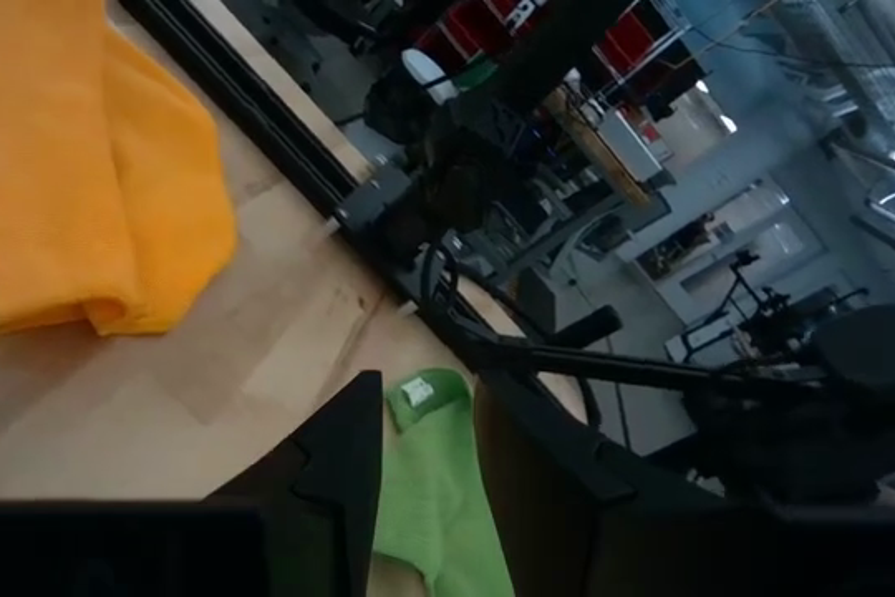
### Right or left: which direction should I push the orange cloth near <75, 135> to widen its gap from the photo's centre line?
left

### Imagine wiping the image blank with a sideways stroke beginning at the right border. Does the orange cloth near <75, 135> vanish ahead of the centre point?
no

